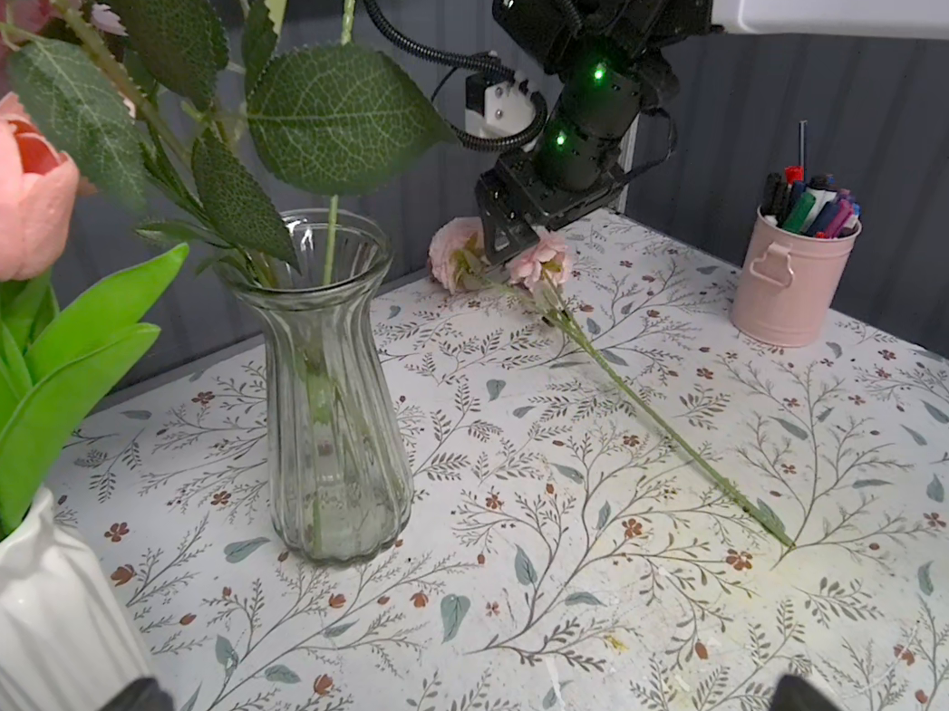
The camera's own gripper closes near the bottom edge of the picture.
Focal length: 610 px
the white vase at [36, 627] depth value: 0.242 meters
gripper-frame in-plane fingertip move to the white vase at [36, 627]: left 0.170 meters / down 0.110 meters
